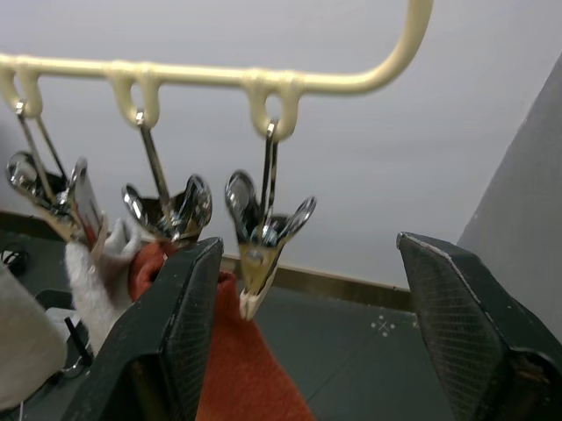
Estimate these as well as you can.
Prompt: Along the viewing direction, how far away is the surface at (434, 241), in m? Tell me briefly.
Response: The distance between the lens and the surface at (434, 241) is 0.095 metres.

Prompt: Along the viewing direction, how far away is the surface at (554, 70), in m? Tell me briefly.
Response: The distance between the lens and the surface at (554, 70) is 0.638 metres.

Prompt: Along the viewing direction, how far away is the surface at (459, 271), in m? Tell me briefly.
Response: The distance between the lens and the surface at (459, 271) is 0.075 metres.

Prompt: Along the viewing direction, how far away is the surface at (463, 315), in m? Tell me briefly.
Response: The distance between the lens and the surface at (463, 315) is 0.071 metres.

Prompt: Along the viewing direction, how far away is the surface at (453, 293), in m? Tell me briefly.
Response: The distance between the lens and the surface at (453, 293) is 0.075 metres.

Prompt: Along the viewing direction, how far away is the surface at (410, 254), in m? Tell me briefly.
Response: The distance between the lens and the surface at (410, 254) is 0.102 metres.

